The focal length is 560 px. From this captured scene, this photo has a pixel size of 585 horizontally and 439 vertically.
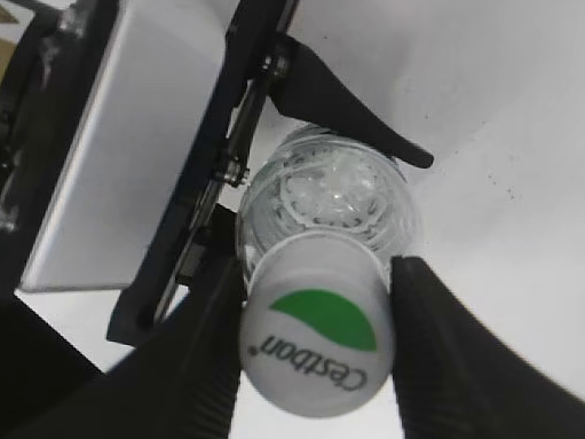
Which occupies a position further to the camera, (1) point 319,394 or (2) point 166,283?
(2) point 166,283

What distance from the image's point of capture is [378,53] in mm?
256

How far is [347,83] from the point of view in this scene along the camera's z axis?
0.26 meters

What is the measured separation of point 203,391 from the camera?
8.9cm

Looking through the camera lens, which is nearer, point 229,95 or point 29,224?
point 29,224

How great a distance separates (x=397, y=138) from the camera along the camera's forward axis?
8.00 inches

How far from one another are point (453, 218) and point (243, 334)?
0.19 m

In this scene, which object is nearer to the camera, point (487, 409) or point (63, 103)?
point (487, 409)

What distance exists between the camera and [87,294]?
31.4 cm

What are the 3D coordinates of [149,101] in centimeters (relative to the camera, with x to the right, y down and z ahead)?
(-2.7, -2.3, 10.8)

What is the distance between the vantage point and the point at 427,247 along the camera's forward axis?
0.916 ft

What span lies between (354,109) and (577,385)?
200 mm

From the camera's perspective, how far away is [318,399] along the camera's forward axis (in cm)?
10.5

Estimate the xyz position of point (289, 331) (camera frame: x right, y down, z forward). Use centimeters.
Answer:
(-0.1, 2.0, 10.3)

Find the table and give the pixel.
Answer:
(551, 101)

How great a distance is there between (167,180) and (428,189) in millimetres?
177

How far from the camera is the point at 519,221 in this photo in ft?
0.88
